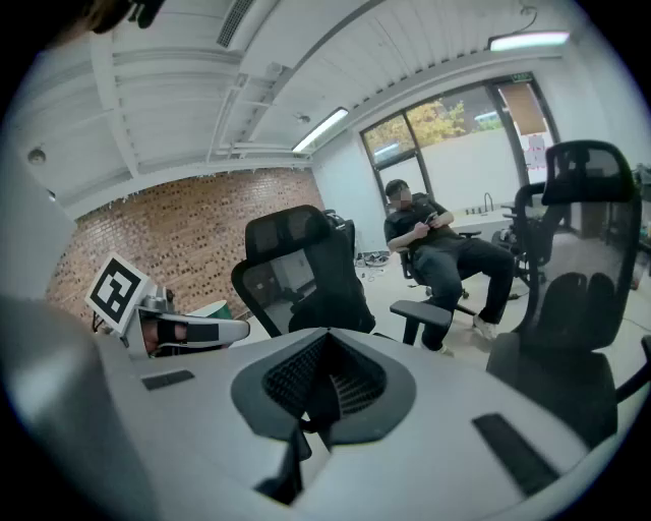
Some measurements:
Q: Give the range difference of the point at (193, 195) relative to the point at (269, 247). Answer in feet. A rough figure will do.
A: 5 feet.
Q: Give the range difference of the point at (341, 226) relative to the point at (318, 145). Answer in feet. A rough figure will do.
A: -6 feet.
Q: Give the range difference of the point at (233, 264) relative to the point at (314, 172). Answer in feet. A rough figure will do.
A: -4 feet.
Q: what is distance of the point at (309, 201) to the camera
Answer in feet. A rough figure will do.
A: 12 feet.
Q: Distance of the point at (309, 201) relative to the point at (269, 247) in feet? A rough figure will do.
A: 11 feet.
